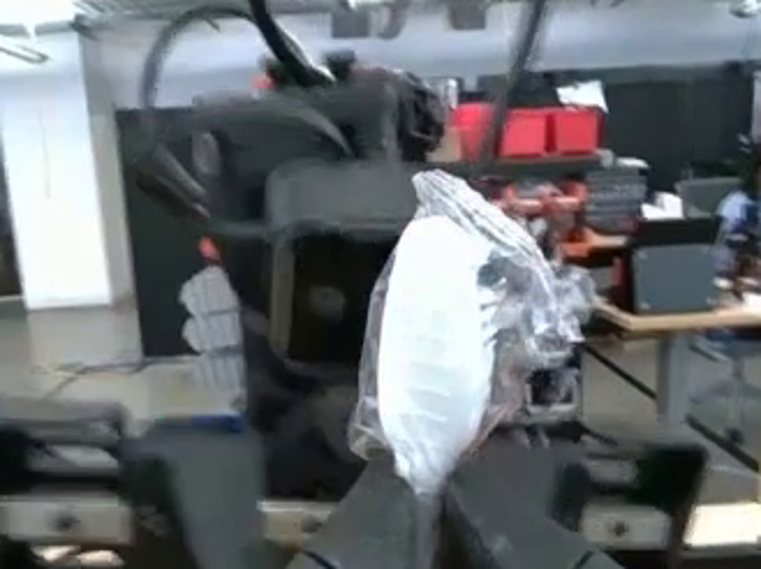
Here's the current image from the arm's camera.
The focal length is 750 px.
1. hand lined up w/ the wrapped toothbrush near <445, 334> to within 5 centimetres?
yes
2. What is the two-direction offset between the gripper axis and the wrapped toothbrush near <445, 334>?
right: 0.4 centimetres, then up: 2.1 centimetres
